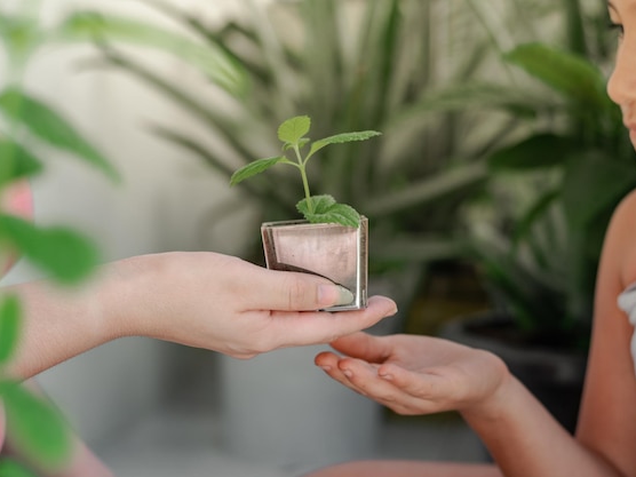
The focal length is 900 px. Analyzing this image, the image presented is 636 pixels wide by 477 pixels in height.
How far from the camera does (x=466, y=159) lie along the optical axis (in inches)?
79.7

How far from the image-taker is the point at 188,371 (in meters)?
2.30

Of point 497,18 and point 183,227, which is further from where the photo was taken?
point 183,227

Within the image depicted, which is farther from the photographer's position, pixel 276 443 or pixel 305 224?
pixel 276 443

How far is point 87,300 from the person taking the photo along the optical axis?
0.54m

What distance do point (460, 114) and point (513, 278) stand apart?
602 millimetres

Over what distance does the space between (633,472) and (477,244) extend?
0.82m

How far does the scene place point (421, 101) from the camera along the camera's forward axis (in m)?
1.63

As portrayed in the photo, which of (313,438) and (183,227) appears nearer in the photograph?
(313,438)

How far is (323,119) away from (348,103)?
0.39 feet

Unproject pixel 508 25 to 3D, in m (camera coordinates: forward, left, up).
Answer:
(1.91, -0.41, 0.45)

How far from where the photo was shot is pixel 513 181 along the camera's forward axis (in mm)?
1851

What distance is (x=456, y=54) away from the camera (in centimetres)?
223

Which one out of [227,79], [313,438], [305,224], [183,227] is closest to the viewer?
[227,79]

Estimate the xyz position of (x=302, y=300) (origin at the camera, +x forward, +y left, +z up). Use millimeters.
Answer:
(599, 10, -41)

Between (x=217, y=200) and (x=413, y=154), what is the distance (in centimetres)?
62

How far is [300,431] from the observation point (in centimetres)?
181

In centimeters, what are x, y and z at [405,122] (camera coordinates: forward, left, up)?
(192, -19, 25)

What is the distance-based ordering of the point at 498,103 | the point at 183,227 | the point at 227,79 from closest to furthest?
the point at 227,79 → the point at 498,103 → the point at 183,227

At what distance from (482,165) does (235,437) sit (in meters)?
0.76

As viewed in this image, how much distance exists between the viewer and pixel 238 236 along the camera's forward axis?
8.05 ft

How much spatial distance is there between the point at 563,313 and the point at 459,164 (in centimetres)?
44

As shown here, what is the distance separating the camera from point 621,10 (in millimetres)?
774
